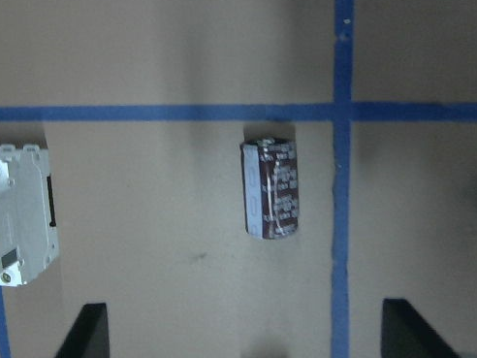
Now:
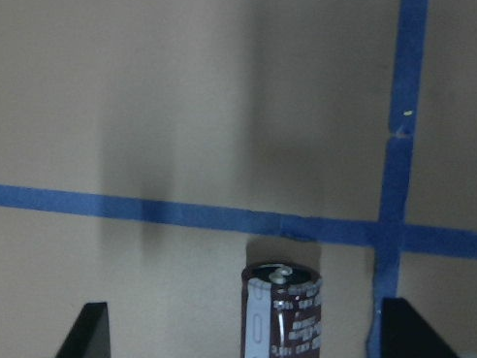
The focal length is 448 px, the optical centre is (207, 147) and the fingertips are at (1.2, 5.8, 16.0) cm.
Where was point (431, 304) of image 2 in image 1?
[375, 156]
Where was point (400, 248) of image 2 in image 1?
[350, 119]
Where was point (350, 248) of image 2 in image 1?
[315, 124]
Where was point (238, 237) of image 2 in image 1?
[237, 124]
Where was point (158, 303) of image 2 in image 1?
[186, 176]
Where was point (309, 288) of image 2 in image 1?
[284, 146]
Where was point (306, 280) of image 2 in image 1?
[282, 142]
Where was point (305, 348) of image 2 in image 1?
[285, 187]
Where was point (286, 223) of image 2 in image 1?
[269, 111]
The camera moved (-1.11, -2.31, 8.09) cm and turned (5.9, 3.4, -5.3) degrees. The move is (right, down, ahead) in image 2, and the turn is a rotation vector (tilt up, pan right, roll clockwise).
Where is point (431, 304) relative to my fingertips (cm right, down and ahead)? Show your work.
In image 1: (375, 156)
Lens distortion: small
Corrected for the turn = (375, 156) rotated by (-5.9, -3.4, 5.3) degrees = (343, 216)
Shift in x = 343 - 431 = -88 px
Pixels from centre = 343 - 207 = 136 px
Depth = (focal length * move right - pixels from centre * move ahead) / shift = (448 * (-1.11) - 136 * 8.09) / (-88) = (-497.28 - 1100.24) / (-88) = -1597.52 / (-88) = 18.2 cm
Right of the camera = (x - centre x) * depth / focal length = (431 - 207) * 18.2 / 448 = 9.1 cm
Down from the camera = (y - centre y) * depth / focal length = (304 - 147) * 18.2 / 448 = 6.4 cm
Offset = (right, down, depth) - fingertips = (9.1, 6.4, 18.2) - (1.2, 5.8, 16.0) = (7.9, 0.6, 2.2) cm
Would closing now pinch that exact spot? no
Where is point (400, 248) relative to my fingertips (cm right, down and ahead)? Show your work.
In image 1: (350, 119)
Lens distortion: small
Corrected for the turn = (350, 119) rotated by (-5.9, -3.4, 5.3) degrees = (321, 177)
Shift in x = 321 - 400 = -79 px
Pixels from centre = 321 - 207 = 114 px
Depth = (focal length * move right - pixels from centre * move ahead) / shift = (448 * (-1.11) - 114 * 8.09) / (-79) = (-497.28 - 922.26) / (-79) = -1419.54 / (-79) = 18.0 cm
Right of the camera = (x - centre x) * depth / focal length = (400 - 207) * 18.0 / 448 = 7.8 cm
Down from the camera = (y - centre y) * depth / focal length = (248 - 147) * 18.0 / 448 = 4.1 cm
Offset = (right, down, depth) - fingertips = (7.8, 4.1, 18.0) - (1.2, 5.8, 16.0) = (6.6, -1.7, 2.0) cm
Would closing now pinch that exact spot? no
